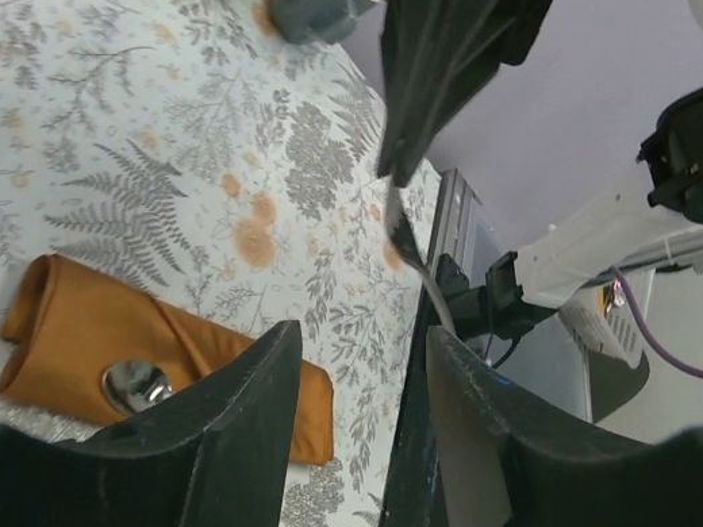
If you stretched a string from the point at <331, 476> straight to the point at <484, 427>, how long would it be?
41.7 cm
How far from the camera would you say the point at <225, 439> is?
7.2 cm
how far away is the point at <331, 476> from the camera in this shot
45.9 cm
what is distance of the point at <484, 427> to the camera
7.6 cm
Between the point at <230, 511> and the point at <35, 346>, which is further from where the shot was taken?
the point at <35, 346>
